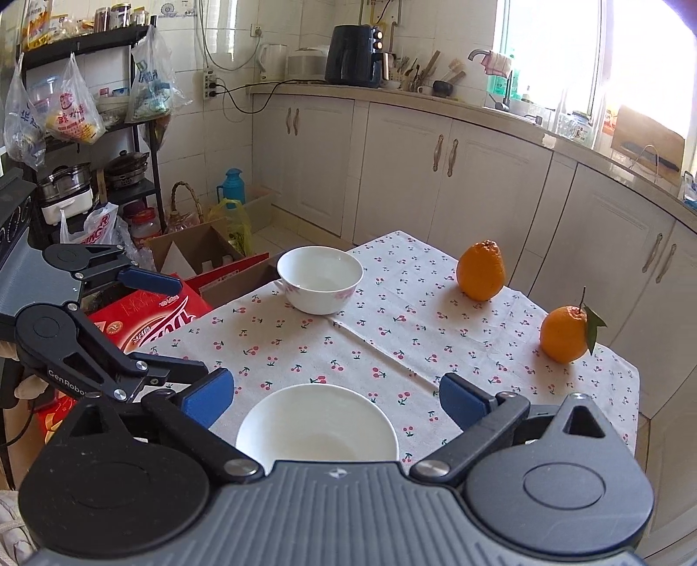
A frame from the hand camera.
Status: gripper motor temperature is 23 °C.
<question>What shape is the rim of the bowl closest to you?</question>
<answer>The rim of the closest bowl is round.</answer>
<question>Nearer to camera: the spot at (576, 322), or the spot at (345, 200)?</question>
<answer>The spot at (576, 322)</answer>
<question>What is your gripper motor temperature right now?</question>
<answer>23 °C</answer>
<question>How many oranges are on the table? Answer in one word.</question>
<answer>Two</answer>
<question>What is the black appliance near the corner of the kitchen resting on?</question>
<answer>The kitchen counter</answer>
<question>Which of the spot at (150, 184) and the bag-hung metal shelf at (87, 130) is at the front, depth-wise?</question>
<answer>The bag-hung metal shelf at (87, 130)</answer>
